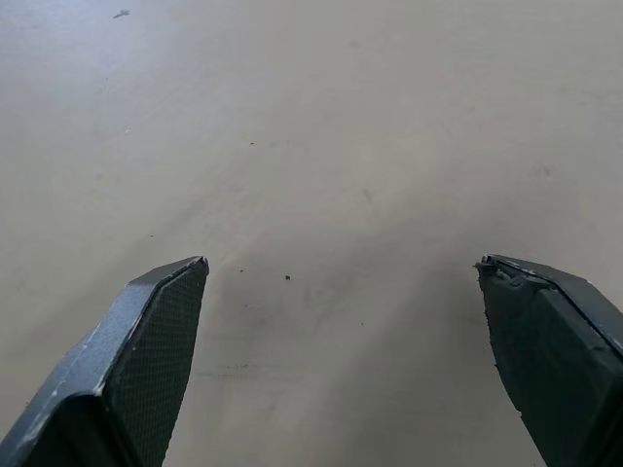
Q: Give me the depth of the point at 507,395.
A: 0.083 m
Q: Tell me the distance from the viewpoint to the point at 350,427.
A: 0.090 m
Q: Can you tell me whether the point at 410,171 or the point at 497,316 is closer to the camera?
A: the point at 497,316
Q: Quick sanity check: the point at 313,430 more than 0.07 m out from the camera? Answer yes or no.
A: yes
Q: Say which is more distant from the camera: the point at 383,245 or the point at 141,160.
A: the point at 141,160
